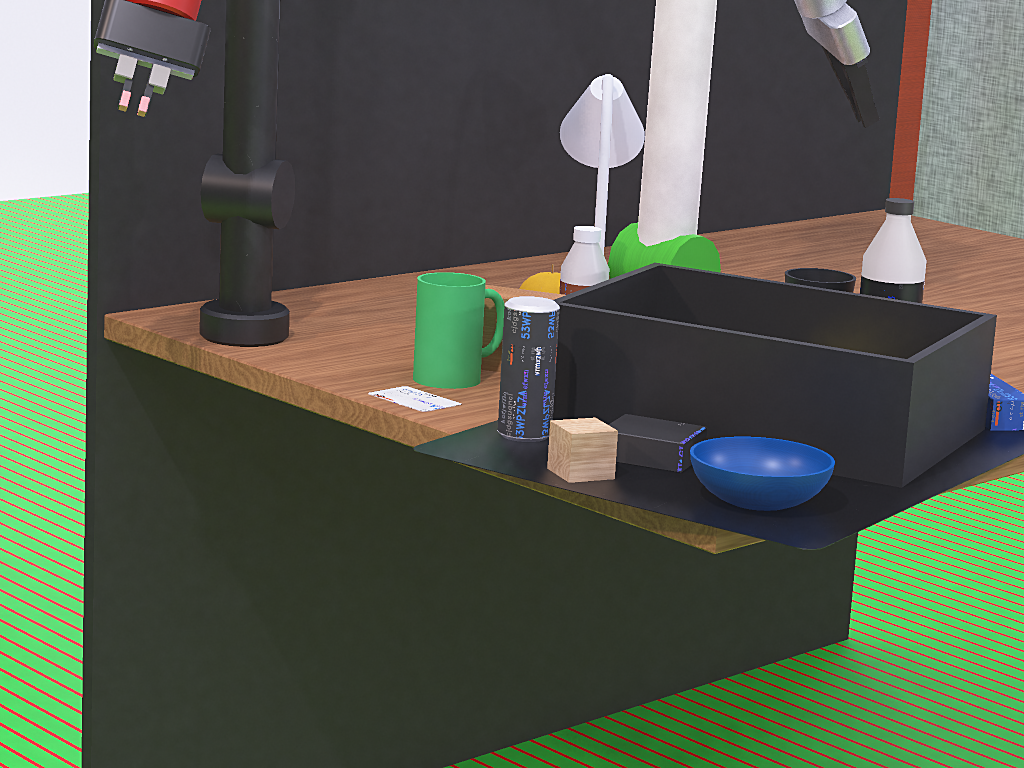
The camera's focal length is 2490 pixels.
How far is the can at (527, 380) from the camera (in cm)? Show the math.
Physical size ~ 14.0 cm
Opposite edges: (524, 441), (532, 297)
Apparent size = sqrt((532 - 524)**2 + (441 - 297)**2) = 144 px
Depth = focal length * physical size / apparent size = 2490 * 14.0 / 144 = 242.1 cm
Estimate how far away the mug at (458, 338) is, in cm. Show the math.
Physical size ~ 12.8 cm
Opposite edges: (456, 388), (461, 273)
Apparent size = sqrt((461 - 456)**2 + (388 - 273)**2) = 115 px
Depth = focal length * physical size / apparent size = 2490 * 12.8 / 115 = 277.1 cm
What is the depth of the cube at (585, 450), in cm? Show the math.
Physical size ~ 6.3 cm
Opposite edges: (549, 448), (616, 452)
Apparent size = sqrt((616 - 549)**2 + (452 - 448)**2) = 67 px
Depth = focal length * physical size / apparent size = 2490 * 6.3 / 67 = 234.1 cm
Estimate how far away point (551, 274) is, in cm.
281.7
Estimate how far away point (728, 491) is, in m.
2.20
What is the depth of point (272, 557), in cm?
308.9
